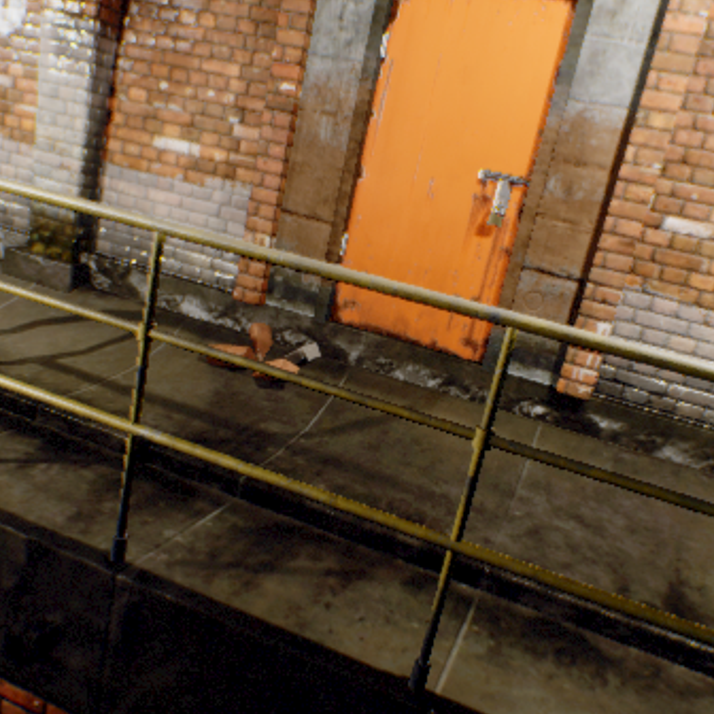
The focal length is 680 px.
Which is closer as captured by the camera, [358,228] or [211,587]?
[211,587]

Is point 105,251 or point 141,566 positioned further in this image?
point 105,251

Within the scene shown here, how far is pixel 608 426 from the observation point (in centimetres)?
398

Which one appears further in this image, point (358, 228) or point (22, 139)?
point (22, 139)

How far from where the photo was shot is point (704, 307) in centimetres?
379

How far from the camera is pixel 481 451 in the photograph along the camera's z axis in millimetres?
2078

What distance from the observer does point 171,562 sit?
8.98 feet

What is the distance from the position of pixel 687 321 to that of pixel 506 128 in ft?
5.05

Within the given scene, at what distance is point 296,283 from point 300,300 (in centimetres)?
12

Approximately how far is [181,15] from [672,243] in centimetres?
352

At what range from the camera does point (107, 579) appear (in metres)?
2.61

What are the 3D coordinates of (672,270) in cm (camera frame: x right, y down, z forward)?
(182, -49, 382)

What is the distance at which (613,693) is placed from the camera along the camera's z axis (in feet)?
8.00

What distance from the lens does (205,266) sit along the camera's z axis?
495 cm

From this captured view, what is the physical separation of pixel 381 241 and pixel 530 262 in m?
0.96

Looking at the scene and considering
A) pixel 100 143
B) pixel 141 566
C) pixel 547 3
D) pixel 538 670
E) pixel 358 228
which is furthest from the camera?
pixel 100 143

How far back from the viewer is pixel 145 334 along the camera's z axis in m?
2.46

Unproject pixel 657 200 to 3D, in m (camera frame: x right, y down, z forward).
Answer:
(1.72, -0.88, 3.81)

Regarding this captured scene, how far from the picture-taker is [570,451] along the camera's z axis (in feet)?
12.7

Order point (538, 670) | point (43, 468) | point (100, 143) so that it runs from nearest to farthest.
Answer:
point (538, 670) < point (43, 468) < point (100, 143)

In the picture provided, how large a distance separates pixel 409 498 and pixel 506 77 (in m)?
2.47

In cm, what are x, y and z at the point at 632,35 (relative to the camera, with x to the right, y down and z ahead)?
(150, -174, 367)

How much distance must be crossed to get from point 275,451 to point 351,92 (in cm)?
227
